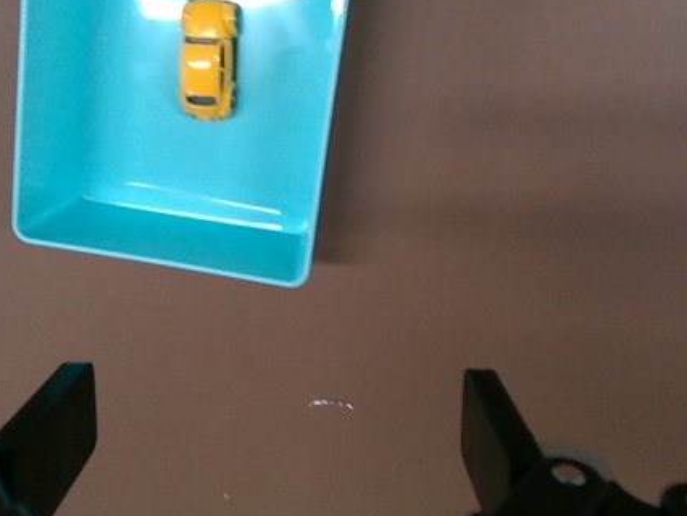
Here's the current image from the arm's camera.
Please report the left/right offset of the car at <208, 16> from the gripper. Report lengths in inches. 3.3 inches left
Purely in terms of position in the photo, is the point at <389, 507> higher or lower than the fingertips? lower
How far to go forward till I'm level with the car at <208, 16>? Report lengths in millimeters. 378 millimeters
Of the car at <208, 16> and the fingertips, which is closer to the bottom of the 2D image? the fingertips
